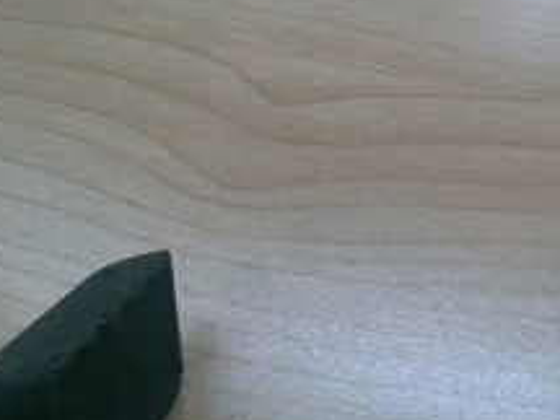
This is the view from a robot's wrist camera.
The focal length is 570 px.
[request] Given 30 cm, is point (146,234) nearer the camera than that? (Y/N)
[reply] Y
[request] Compute the depth of point (86,255) in camera coordinates.
[reply] 12.3 cm
[request] How much distance separates the camera from point (473,291)?
[reply] 10.7 cm
[request] In terms of distance from the camera, does point (37,110) exceed point (270,369)? (Y/N)
[reply] Y
